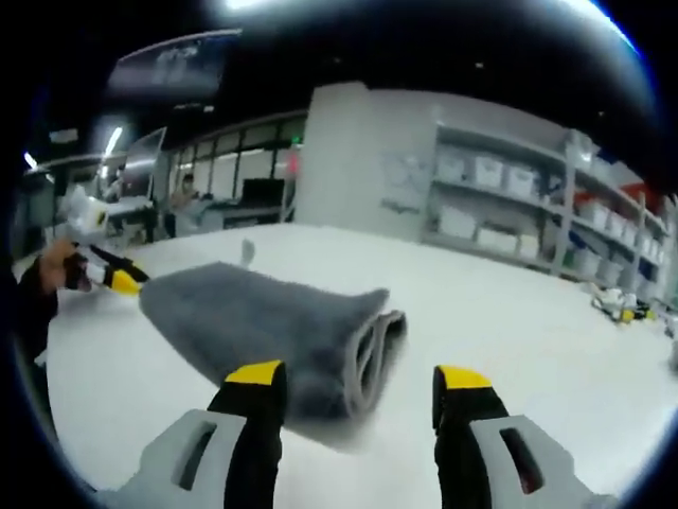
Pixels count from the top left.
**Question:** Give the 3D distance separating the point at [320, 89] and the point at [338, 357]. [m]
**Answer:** The distance is about 4.3 metres.

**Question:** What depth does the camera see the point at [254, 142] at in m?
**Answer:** Its depth is about 4.1 metres.

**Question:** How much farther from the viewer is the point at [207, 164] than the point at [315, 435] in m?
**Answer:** My estimate is 4.5 metres.

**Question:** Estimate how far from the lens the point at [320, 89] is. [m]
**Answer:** About 3.1 metres.

